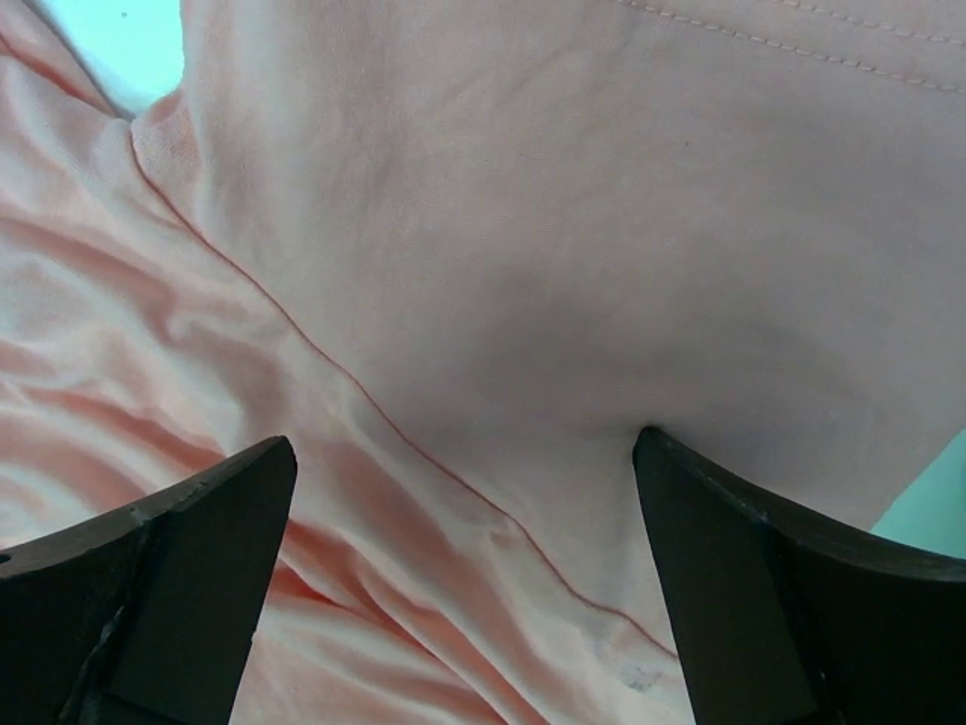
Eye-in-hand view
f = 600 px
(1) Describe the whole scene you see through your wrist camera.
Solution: A soft pink fabric item fills most of the view, smooth on the upper right and wrinkled on the lower left, with a seam running diagonally between the two parts. Two dark gripper fingers reach in from the bottom corners. Small patches of a pale green-blue surface show at the upper left and right edges.
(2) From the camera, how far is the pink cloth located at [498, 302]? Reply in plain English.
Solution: The pink cloth located at [498, 302] is at a depth of 14.1 centimeters.
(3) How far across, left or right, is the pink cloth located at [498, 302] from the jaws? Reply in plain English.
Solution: The left/right gap between the gripper fingers and the pink cloth located at [498, 302] measures 0.8 centimeters right.
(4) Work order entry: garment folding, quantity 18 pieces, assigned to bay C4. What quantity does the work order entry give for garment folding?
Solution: 18 pieces
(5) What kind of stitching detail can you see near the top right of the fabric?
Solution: Two rows of stitching
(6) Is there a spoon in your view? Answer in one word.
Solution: No
